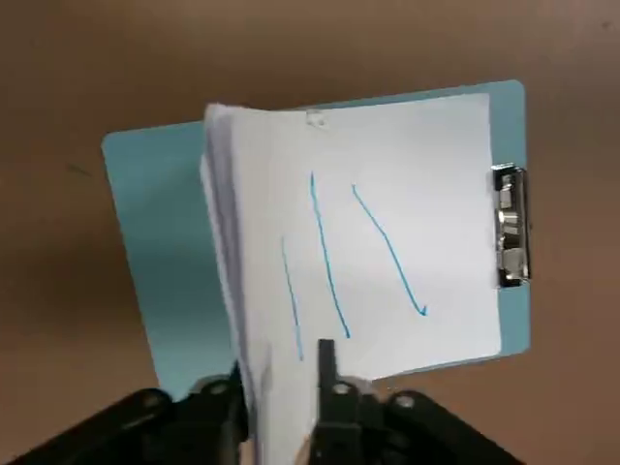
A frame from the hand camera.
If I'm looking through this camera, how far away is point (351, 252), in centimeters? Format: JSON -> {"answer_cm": 28.9}
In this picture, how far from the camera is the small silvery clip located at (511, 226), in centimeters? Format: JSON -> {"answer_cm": 29.8}
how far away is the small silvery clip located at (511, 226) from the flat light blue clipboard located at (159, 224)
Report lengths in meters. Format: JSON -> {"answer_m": 0.272}
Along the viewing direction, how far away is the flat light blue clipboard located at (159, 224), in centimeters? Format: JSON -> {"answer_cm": 27.4}
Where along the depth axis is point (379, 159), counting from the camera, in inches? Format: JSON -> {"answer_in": 11.0}
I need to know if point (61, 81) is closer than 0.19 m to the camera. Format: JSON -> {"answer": false}
